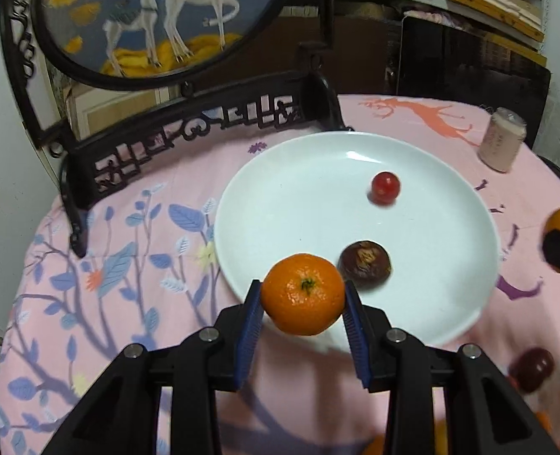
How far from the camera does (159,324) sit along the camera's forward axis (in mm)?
183

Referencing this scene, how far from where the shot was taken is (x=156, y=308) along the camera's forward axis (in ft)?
0.632

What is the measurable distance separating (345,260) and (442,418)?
145 mm

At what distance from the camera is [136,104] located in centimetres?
87.9

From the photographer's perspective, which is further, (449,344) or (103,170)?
(103,170)

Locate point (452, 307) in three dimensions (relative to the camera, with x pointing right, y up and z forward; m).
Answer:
(0.130, -0.063, 0.158)

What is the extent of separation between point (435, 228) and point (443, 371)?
19.5cm

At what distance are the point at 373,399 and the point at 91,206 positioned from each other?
37.9 centimetres

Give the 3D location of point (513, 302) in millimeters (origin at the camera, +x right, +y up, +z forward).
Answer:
(217, -74, 160)

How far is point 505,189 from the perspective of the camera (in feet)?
0.847

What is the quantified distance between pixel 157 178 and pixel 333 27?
309 mm

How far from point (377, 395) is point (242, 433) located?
9.3 centimetres

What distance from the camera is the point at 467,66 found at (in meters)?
1.356

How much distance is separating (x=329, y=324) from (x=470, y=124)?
0.520 m

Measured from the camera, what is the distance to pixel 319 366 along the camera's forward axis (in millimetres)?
157

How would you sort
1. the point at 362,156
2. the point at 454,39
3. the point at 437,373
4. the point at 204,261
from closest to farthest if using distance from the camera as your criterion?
the point at 437,373 → the point at 204,261 → the point at 362,156 → the point at 454,39

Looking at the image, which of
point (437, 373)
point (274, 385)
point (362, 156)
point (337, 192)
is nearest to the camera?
point (437, 373)

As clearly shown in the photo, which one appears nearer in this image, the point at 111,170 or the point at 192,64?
the point at 192,64

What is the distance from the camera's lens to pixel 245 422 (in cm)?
13.4

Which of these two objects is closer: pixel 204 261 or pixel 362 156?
pixel 204 261

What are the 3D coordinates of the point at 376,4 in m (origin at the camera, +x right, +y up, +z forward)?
(0.374, 0.920, 0.710)

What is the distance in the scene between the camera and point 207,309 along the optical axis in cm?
18.9

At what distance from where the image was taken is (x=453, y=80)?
5.140 ft
